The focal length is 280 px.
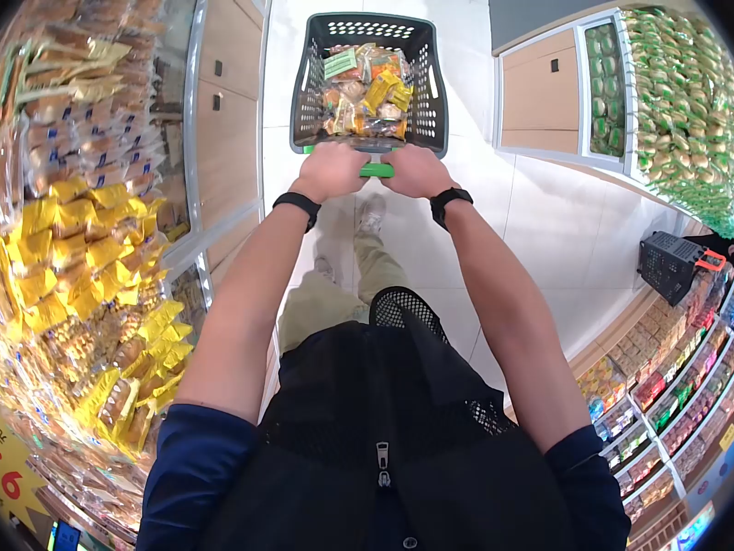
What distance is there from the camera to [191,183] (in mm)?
582

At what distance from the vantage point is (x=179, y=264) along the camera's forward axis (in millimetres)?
572

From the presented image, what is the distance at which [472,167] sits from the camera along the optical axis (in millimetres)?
1201

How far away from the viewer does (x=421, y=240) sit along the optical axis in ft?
3.808

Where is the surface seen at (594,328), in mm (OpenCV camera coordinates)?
(1721, 402, 1595)

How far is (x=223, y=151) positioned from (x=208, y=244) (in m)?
0.307

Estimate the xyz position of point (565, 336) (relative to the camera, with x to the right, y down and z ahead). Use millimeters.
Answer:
(1387, 423, 1579)

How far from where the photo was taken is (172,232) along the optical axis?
0.537 m

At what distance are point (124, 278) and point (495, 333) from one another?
0.537m

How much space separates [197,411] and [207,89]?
76.8 cm

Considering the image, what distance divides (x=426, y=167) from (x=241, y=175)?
2.442 ft

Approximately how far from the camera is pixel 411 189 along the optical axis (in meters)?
0.424

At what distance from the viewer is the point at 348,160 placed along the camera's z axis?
39.8 centimetres

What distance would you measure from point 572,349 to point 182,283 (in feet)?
7.621

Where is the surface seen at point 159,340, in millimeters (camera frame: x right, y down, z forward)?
(-414, 133, 444)

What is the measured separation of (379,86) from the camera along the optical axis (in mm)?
794

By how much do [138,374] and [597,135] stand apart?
48.08 inches

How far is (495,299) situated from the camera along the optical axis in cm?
29.2
